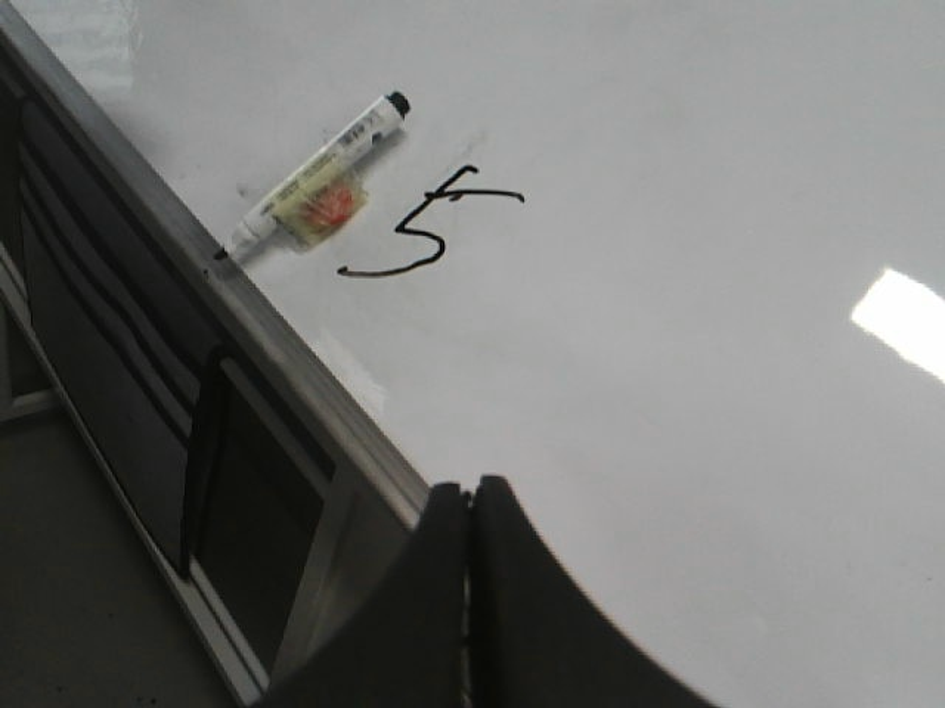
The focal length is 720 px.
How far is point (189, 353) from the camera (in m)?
0.532
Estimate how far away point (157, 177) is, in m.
0.446
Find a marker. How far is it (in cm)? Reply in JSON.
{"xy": [381, 118], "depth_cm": 40.6}
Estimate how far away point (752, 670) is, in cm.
25.9
